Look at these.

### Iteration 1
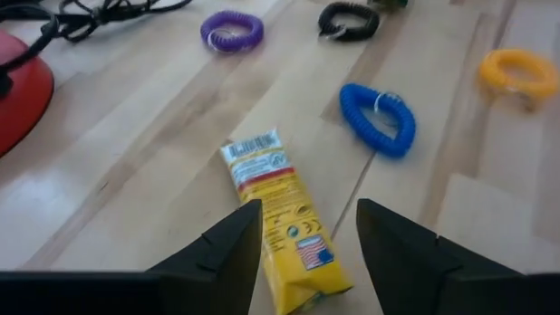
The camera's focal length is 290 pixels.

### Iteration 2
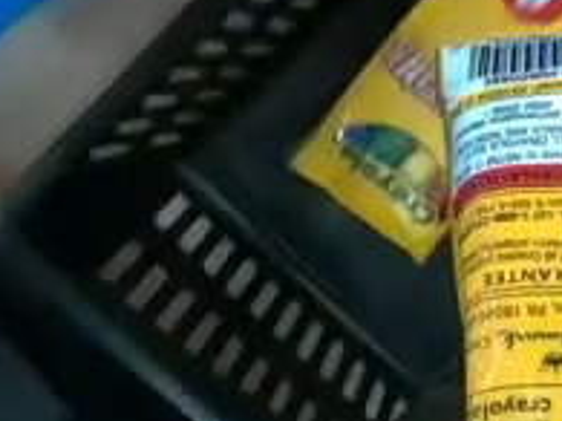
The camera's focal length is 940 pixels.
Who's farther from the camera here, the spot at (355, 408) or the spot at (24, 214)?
The spot at (355, 408)
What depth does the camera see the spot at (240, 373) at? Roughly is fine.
19 cm
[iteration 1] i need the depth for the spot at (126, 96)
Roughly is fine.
21 cm
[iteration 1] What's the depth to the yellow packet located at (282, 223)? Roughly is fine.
14 cm
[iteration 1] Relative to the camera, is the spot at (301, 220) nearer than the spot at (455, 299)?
No
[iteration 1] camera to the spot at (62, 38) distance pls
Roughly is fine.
26 cm
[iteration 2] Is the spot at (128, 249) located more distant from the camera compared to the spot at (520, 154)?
Yes
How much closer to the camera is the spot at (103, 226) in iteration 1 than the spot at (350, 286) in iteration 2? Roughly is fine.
6 cm
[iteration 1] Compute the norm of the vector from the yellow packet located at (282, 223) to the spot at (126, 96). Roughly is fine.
16 cm
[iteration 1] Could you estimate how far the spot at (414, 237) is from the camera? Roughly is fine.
7 cm
